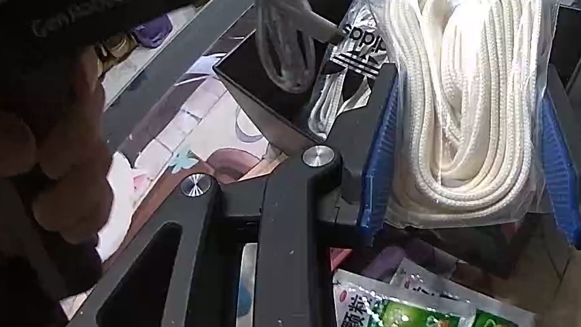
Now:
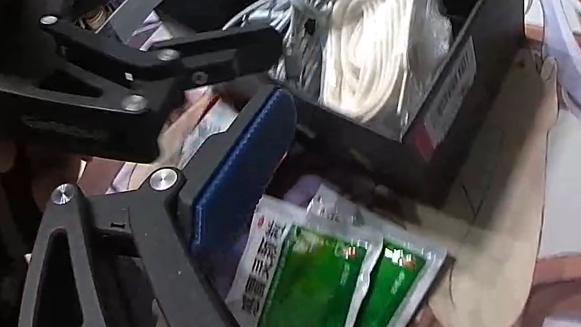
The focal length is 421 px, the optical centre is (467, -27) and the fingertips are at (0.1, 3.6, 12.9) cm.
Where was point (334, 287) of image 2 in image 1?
out of view
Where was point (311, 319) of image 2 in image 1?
out of view
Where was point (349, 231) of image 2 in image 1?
[440, 302]
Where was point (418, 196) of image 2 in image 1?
[494, 269]
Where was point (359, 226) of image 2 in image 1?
[449, 297]
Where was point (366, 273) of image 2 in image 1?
out of view
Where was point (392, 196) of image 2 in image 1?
[476, 270]
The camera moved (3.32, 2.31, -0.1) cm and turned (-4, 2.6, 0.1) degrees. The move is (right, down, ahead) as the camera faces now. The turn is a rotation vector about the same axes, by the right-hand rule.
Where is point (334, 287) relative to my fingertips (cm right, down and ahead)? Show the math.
Match in image 1: out of view, so can't triangulate
Estimated depth ≈ 13.4 cm
Right of the camera ≈ -5.6 cm
Down from the camera ≈ 13.2 cm
From the fingertips = (right, down, depth) - fingertips = (-5.6, 13.2, 13.4) - (0.1, 3.6, 12.9) = (-5.7, 9.6, 0.5) cm
If I closed now, would that point be between the fingertips? no
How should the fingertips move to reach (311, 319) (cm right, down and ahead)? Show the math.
Match in image 1: out of view, so can't triangulate
Estimated depth ≈ 12.3 cm
Right of the camera ≈ -6.6 cm
Down from the camera ≈ 14.6 cm
From the fingertips = (right, down, depth) - fingertips = (-6.6, 14.6, 12.3) - (0.1, 3.6, 12.9) = (-6.7, 11.0, -0.6) cm
If I closed now, would that point be between the fingertips? no
